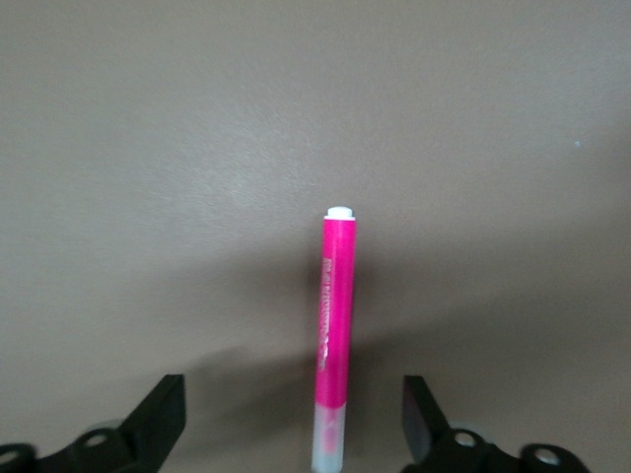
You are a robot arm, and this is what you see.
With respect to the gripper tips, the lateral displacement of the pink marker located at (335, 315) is 1.8 centimeters right.
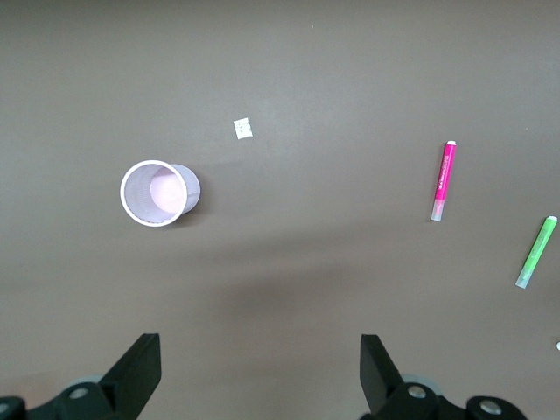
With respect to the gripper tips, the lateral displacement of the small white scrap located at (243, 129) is 5.2 centimeters left.
